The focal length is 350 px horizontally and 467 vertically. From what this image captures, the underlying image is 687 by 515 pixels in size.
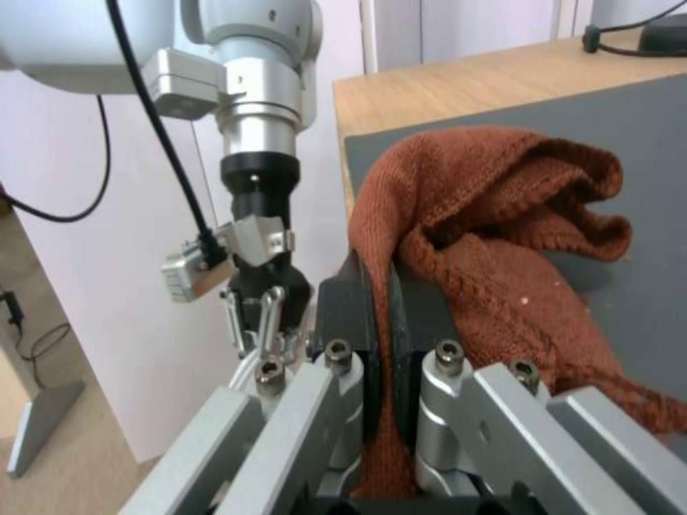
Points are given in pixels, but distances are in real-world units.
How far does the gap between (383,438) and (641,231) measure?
0.603ft

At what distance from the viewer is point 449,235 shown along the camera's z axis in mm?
140

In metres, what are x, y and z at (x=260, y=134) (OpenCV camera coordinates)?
(-0.067, -0.076, 0.284)

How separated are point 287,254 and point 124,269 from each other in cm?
75.3

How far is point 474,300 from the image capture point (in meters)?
0.127

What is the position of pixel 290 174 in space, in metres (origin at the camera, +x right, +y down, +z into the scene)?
(-0.045, -0.054, 0.300)

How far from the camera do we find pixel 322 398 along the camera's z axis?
71mm

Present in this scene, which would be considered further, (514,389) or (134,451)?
(134,451)

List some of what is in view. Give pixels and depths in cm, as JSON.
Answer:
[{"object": "towel", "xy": [494, 237], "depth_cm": 15.4}]

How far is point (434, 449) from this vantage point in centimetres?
8.6

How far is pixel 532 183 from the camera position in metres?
0.146

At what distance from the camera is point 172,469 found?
6.2 cm

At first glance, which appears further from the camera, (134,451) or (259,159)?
(134,451)

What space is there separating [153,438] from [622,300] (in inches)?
46.48

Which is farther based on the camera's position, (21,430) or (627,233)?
(21,430)

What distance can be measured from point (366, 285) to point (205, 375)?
98.0 centimetres

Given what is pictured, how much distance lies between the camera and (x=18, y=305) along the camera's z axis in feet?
5.489

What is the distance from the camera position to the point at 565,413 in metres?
0.073
